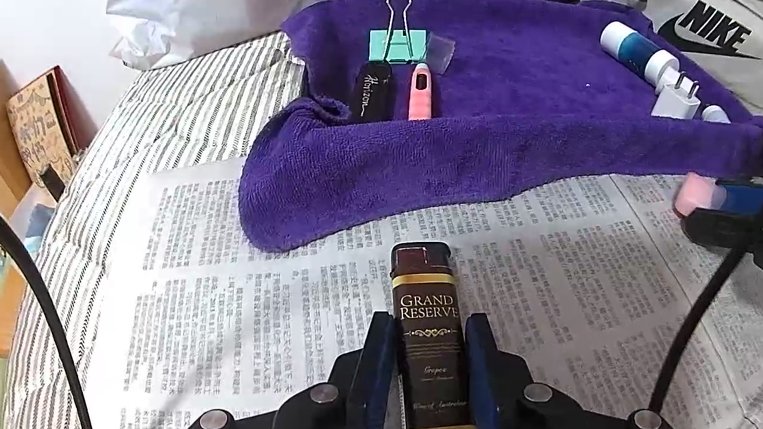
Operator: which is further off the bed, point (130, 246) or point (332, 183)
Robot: Point (332, 183)
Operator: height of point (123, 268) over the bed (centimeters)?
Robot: 0.0 cm
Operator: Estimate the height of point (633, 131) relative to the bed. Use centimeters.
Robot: 3.4 cm
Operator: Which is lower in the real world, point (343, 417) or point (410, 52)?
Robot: Point (410, 52)
